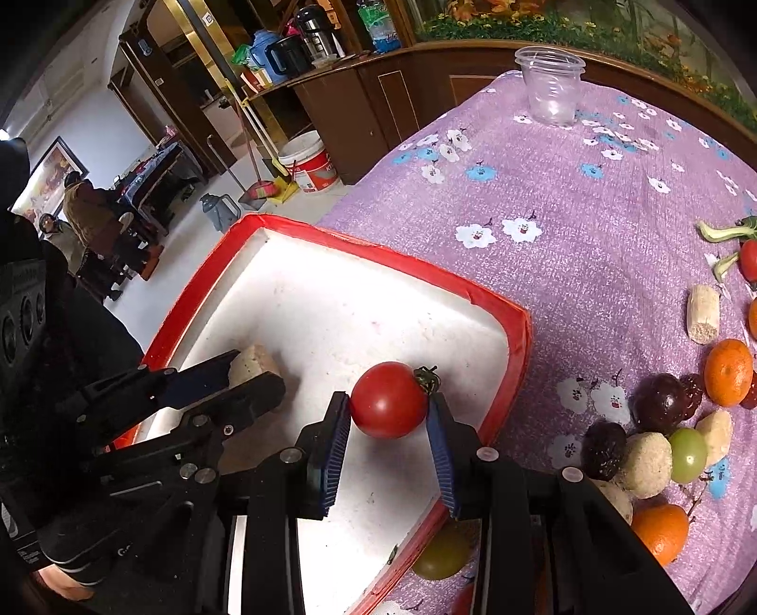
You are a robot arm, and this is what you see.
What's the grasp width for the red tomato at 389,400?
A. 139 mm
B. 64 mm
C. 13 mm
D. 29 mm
D
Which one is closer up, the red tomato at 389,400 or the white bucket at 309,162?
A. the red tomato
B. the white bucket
A
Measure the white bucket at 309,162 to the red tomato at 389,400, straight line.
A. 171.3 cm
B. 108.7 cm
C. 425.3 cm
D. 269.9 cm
A
